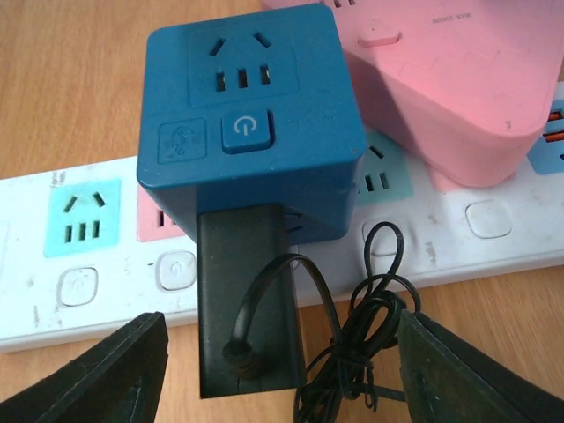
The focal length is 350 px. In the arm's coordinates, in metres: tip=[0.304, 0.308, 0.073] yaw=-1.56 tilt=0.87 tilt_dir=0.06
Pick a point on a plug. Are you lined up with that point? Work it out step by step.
Plug: pixel (253, 144)
Spot straight below the gripper: (281, 331)
Gap right in the image ≈ -0.006 m
Gap up in the image ≈ 0.042 m
Image right, in the arm's axes = (cos(yaw), sin(yaw)) = (cos(-1.56), sin(-1.56)) = (0.011, -1.000)
Image up, in the arm's axes = (-sin(yaw), cos(yaw)) = (1.000, 0.011)
Move = gap right × image right + gap up × image up = -0.006 × (0.011, -1.000) + 0.042 × (1.000, 0.011) = (0.042, 0.006) m
New position = tip + move = (0.304, 0.308) + (0.042, 0.006) = (0.346, 0.314) m
Distance to move = √(0.042² + 0.006²) = 0.042 m
Lined up (within 0.02 m)? 0.042 ≥ 0.02, so no
